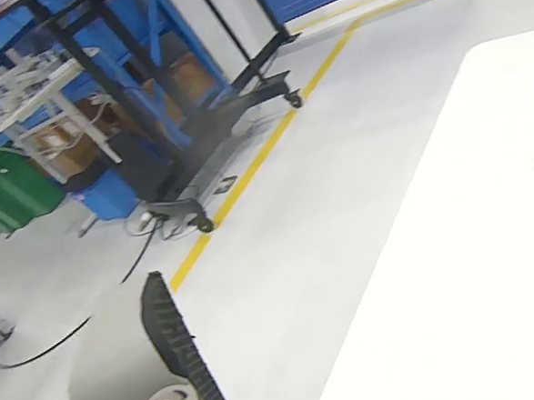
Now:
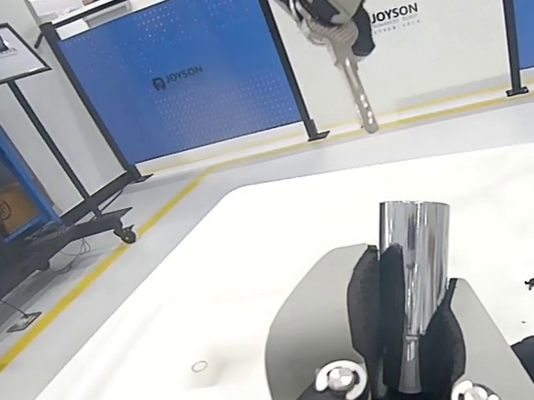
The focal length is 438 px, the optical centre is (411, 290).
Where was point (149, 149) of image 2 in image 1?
[295, 5]
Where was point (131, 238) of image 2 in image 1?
[298, 102]
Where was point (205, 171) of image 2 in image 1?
[352, 24]
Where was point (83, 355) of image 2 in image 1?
[407, 214]
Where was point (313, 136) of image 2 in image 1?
out of view
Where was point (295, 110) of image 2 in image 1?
out of view
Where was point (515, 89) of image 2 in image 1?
out of view
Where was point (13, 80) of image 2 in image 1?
out of view
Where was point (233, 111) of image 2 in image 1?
out of view
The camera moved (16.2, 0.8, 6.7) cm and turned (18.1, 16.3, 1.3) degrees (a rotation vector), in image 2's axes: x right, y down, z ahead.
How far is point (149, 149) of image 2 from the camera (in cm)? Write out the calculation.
Same point in image 1: (295, 5)
Lens distortion: too large to triangulate
Depth by eye ≈ 323.5 cm
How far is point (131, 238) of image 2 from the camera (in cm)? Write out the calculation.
Same point in image 1: (298, 102)
Lens distortion: too large to triangulate
Depth by eye ≈ 231.1 cm
